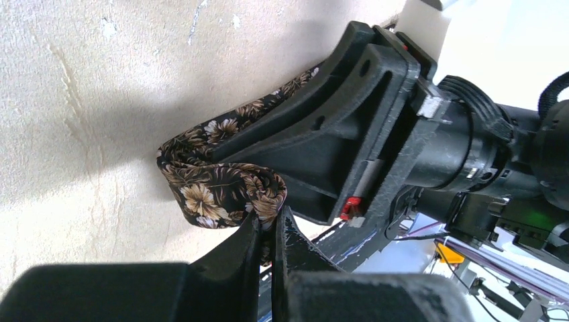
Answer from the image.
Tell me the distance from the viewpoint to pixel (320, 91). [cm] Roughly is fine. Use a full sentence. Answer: Pixel (320, 91) appears at a camera distance of 16 cm.
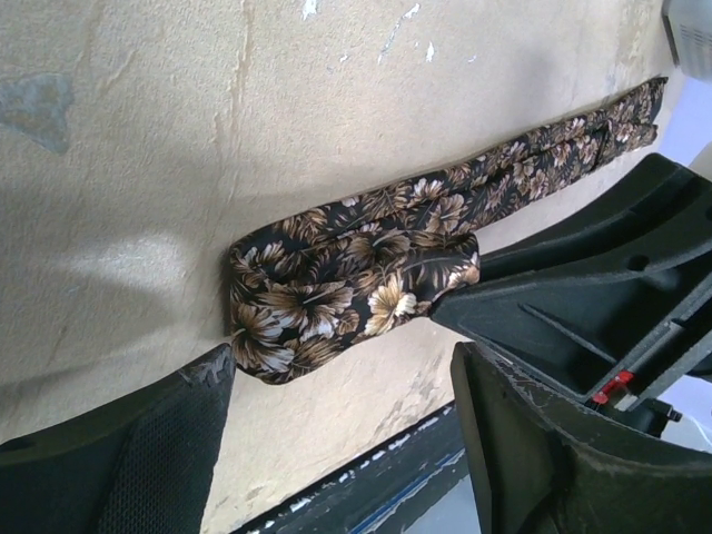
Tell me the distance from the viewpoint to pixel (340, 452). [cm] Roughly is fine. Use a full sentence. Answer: Pixel (340, 452) appears at a camera distance of 28 cm.
